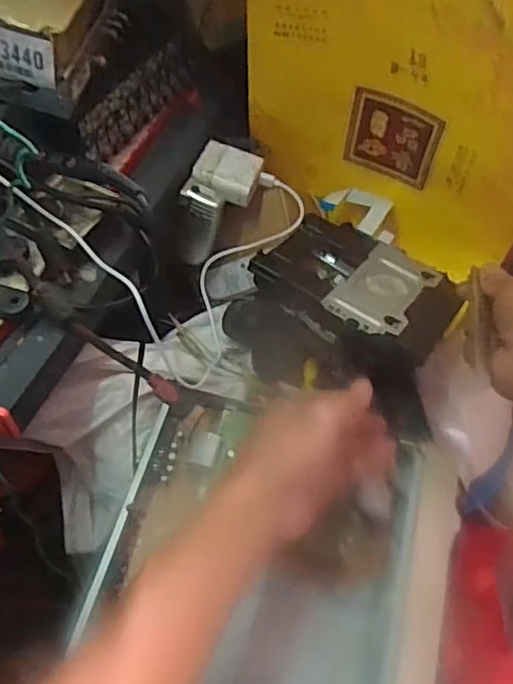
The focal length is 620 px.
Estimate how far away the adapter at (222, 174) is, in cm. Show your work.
Opposite edges: (194, 164), (257, 185)
True size ≈ 6.8 cm
Size in pixels = √((257 − 194)² + (185 − 164)²) = 66 px
Distance = focal length × true size / size in pixels = 620 × 6.8 / 66 = 63.9 cm
